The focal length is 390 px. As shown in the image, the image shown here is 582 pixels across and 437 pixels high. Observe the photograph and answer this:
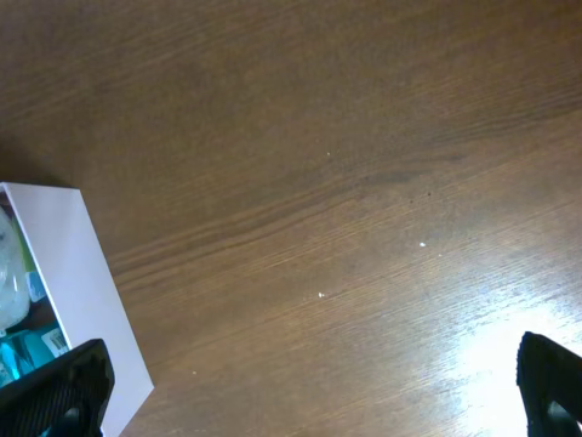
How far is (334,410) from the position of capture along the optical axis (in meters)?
0.36

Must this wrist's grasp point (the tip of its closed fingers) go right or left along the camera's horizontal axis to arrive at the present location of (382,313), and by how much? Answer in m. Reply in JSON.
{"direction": "right", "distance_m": 0.081}

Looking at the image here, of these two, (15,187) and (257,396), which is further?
(257,396)

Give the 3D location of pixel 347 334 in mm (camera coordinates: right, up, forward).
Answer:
(51, -105, 356)

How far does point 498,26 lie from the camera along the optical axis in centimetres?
35.0

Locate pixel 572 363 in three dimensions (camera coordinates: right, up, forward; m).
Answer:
(0.054, -0.028, 0.074)

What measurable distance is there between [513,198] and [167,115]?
12.62 inches

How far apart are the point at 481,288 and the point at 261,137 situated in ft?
0.80

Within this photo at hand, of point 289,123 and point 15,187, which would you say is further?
point 289,123

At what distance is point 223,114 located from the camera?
349 mm

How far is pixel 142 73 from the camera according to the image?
34.8 centimetres

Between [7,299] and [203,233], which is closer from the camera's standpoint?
[7,299]

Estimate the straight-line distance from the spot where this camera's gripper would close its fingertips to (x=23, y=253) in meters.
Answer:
0.24

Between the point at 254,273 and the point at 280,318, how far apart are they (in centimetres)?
4.7

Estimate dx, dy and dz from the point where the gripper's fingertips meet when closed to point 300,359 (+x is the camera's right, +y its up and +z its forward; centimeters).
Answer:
(0.7, -9.3, 26.1)

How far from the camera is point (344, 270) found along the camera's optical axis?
1.162 feet

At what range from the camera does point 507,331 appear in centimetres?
35.7

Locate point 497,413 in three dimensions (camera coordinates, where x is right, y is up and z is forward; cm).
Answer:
(19.2, -18.1, 35.9)

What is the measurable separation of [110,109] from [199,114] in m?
0.08

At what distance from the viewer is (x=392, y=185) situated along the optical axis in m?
0.35

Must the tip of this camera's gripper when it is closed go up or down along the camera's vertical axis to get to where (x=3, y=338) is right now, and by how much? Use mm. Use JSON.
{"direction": "down", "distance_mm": 41}

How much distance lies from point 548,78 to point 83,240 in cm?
43.3

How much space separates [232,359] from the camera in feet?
1.17

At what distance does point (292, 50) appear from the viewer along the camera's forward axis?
34.9cm

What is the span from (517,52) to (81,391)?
41.1 cm
